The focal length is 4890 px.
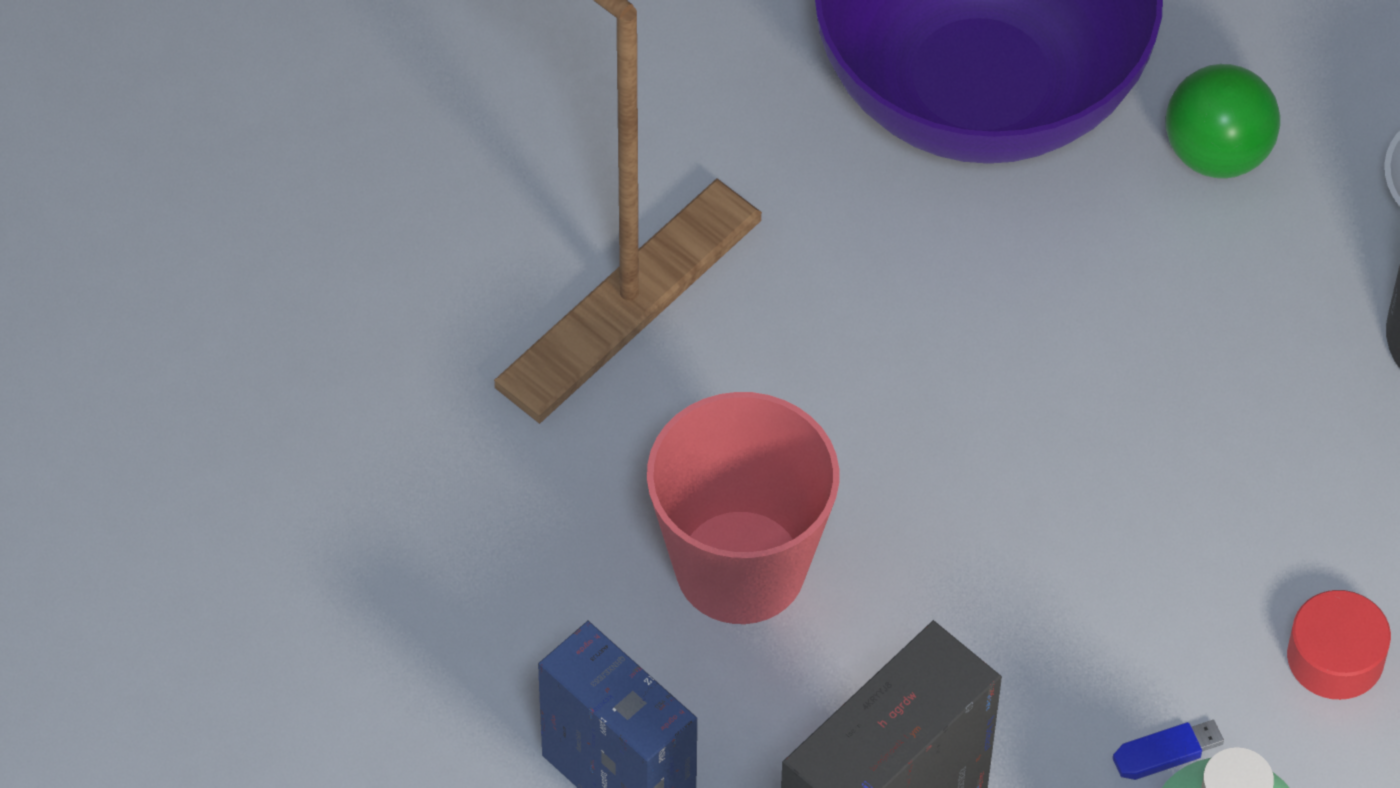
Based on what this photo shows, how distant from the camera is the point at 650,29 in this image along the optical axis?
2.49 metres

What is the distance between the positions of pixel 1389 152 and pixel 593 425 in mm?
420

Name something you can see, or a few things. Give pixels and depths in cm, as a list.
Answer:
- cup (742,501): 232.9 cm
- USB stick (1166,749): 226.6 cm

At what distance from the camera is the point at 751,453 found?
2301 mm

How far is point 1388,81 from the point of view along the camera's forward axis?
2473mm

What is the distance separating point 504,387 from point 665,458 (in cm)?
12.7

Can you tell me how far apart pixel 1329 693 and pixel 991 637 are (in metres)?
0.16

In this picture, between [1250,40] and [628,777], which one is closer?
[628,777]

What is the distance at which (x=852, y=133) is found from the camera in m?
2.45

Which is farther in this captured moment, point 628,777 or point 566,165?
point 566,165

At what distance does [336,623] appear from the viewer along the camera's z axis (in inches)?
90.80

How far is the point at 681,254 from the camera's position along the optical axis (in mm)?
2401

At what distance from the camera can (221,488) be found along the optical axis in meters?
2.34

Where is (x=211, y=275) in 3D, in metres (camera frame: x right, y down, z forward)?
(-0.241, -0.058, 2.407)

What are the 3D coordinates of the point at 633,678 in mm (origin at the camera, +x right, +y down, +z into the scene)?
(-30, 127, 2187)

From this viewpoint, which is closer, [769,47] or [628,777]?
[628,777]

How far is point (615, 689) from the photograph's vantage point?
7.167ft

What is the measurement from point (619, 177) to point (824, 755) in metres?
0.35
